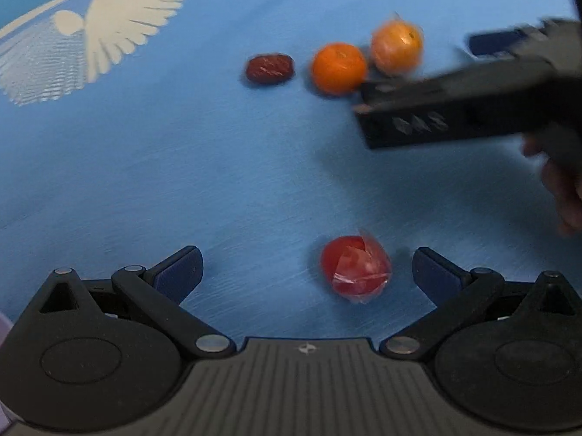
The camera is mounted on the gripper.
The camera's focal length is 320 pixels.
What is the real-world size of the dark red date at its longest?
1.3 inches
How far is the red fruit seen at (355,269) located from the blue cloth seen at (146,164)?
5.6 inches
